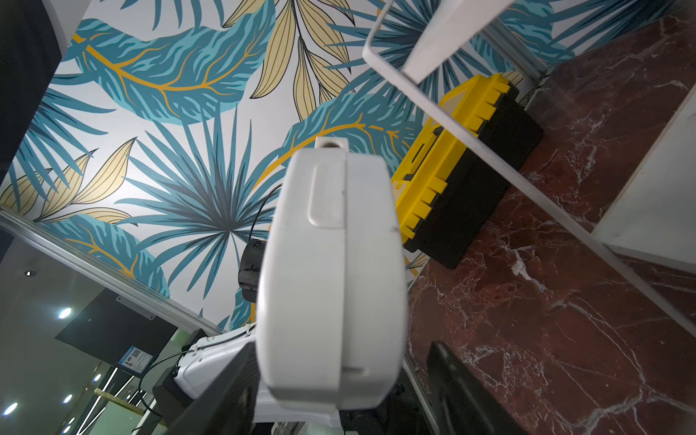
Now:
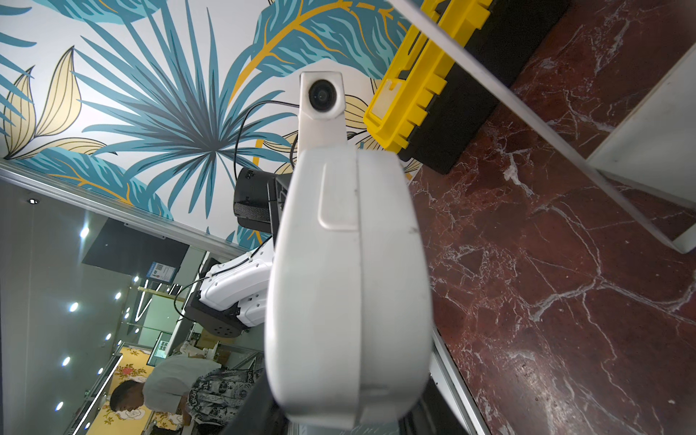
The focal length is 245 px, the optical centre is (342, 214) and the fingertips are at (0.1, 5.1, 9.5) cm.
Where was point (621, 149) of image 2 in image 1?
[620, 225]
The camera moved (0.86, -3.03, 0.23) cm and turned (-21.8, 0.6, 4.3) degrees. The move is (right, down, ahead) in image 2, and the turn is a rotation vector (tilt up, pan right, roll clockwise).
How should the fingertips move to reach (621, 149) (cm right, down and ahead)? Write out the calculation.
Match in image 1: (620, 225)
Lens distortion: small, but non-square pixels can throw off triangulation
Estimated depth ≈ 14.8 cm
Right of the camera ≈ 17.0 cm
Down from the camera ≈ -3.7 cm
Offset = (right, down, depth) − fingertips = (17.0, -3.7, 14.8) − (0.1, 5.1, 9.5) = (16.9, -8.8, 5.3) cm
Would the fingertips close on that exact spot? no
